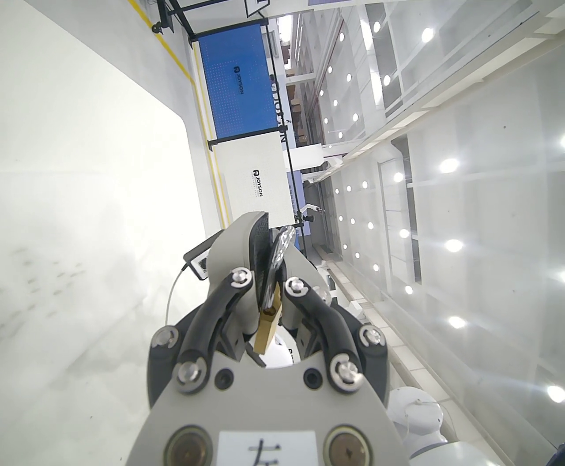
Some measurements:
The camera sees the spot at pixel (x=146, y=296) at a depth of 0.4 meters.
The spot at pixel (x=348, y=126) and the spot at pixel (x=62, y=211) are 7.8 meters apart.
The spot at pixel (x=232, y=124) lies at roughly 3.1 meters from the camera.
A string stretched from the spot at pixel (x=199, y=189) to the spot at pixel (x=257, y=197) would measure 1.0 meters.
